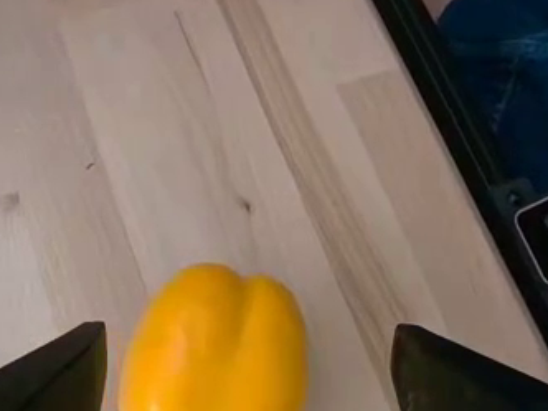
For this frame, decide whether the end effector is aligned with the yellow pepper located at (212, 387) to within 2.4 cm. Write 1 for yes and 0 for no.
0
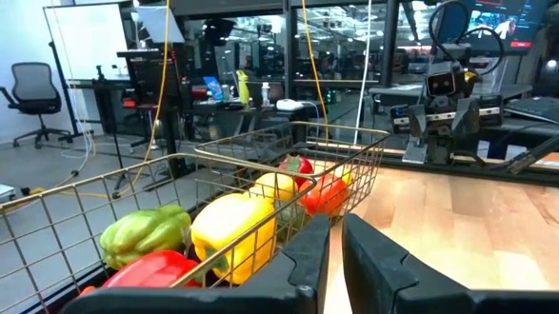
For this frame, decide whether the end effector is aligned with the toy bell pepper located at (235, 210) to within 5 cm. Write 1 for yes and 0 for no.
0
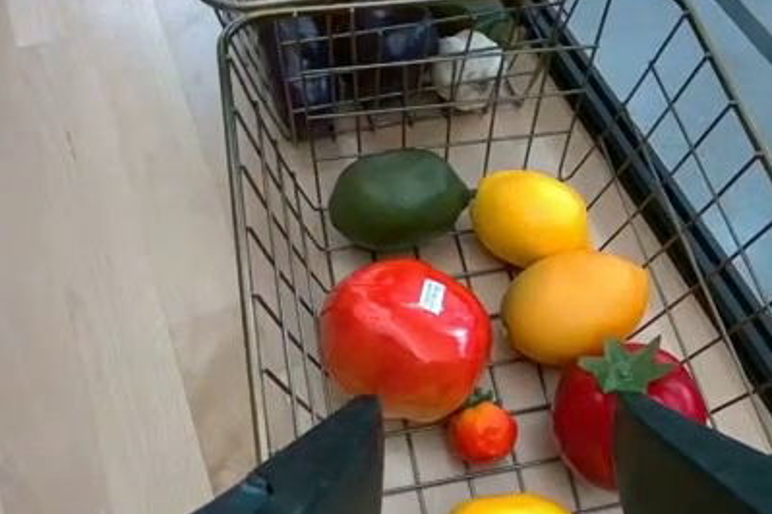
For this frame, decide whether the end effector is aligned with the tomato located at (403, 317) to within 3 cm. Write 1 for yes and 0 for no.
0
